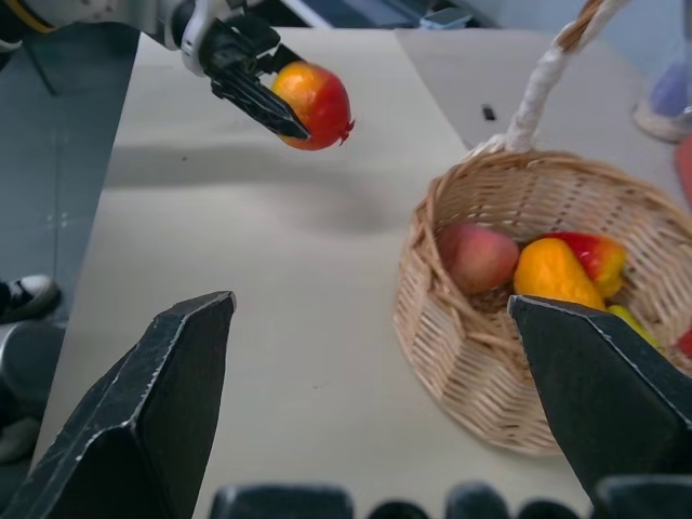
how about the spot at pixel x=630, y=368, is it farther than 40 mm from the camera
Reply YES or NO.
YES.
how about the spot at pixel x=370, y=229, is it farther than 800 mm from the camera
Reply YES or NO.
NO.
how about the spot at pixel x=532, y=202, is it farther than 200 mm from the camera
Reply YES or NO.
YES.
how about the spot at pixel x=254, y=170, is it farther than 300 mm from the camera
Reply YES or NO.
YES.
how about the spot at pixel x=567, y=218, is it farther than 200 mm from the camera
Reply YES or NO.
YES.
